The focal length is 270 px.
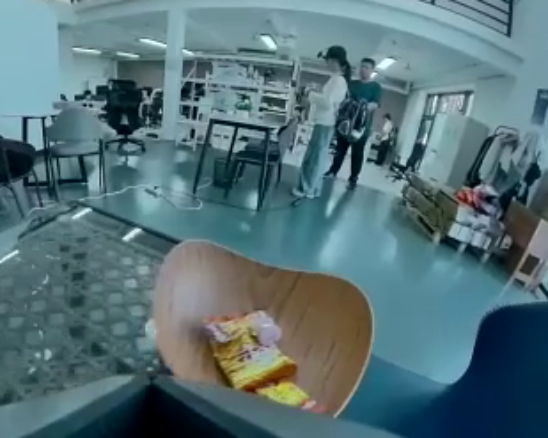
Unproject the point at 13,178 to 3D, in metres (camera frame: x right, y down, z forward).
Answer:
(-1.593, -0.328, 1.157)

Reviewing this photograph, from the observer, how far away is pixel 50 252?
1.104ft

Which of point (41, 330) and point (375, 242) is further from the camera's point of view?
point (375, 242)

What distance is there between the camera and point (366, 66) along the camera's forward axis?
11.924 ft

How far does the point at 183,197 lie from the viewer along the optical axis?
239.0 centimetres

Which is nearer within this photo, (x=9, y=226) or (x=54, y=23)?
(x=9, y=226)

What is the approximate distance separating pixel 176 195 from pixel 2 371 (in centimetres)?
236.2

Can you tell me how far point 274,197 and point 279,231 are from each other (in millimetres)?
692

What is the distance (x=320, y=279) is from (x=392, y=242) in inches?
99.63

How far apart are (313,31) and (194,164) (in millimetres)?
2960

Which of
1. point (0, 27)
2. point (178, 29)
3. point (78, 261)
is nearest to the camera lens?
point (78, 261)

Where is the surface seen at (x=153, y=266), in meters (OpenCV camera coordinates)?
(-0.186, 0.076, 0.390)

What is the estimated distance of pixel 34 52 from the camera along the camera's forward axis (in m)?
2.277

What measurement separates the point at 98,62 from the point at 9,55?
2298mm

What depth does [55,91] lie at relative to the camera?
276.0 cm

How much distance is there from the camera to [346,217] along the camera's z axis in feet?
9.505

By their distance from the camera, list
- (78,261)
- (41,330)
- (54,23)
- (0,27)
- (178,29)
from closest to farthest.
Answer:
(41,330), (78,261), (0,27), (54,23), (178,29)

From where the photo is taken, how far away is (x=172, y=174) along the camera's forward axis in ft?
9.502

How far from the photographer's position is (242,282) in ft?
1.118

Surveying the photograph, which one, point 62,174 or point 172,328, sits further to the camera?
point 62,174

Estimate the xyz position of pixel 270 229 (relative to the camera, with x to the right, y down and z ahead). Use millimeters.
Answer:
(-26, 84, 2221)

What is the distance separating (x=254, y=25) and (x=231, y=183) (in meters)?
3.266

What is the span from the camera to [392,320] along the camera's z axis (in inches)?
64.06
